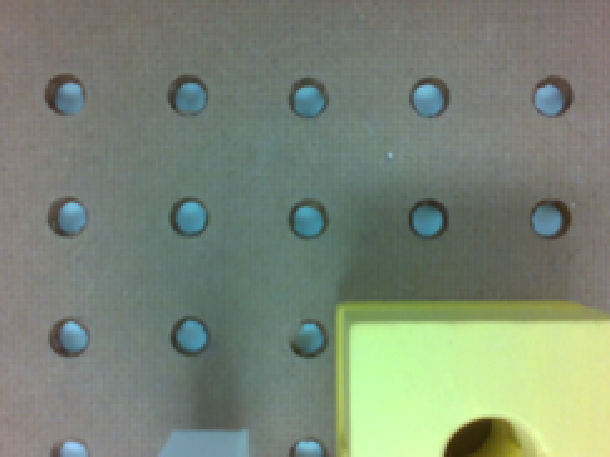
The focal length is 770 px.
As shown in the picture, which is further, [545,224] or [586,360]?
[545,224]

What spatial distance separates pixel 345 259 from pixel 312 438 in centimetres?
3.9

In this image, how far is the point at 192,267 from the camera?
0.162 metres

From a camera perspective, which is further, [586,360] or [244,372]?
[244,372]

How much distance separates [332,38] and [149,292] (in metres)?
0.065

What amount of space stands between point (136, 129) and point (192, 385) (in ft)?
0.181

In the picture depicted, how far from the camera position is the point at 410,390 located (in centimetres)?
13.2

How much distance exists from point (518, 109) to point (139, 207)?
0.268 feet

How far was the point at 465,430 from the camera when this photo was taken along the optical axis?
0.159 meters

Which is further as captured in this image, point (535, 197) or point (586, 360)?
point (535, 197)

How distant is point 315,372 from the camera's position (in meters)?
0.163

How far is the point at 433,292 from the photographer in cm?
16.3

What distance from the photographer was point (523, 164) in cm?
16.3

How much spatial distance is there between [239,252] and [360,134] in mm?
35

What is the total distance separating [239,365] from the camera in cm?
16.2

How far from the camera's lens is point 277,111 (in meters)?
0.162

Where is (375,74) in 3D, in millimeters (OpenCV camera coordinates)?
(15, -32, 162)

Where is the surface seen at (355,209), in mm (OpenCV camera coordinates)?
(11, -4, 162)

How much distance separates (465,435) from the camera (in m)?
0.159

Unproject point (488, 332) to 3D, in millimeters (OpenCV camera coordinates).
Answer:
(31, 18, 132)

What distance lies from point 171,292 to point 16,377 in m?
0.037
